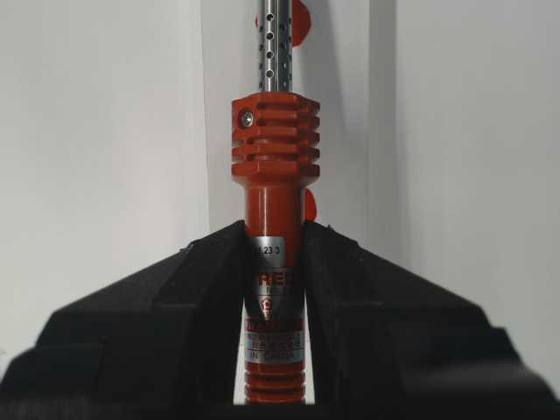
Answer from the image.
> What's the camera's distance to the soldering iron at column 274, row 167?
14.6 cm.
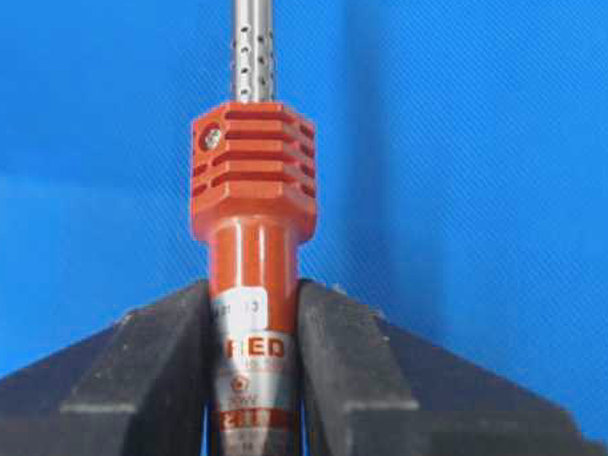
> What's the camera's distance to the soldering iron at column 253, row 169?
15.1 cm.
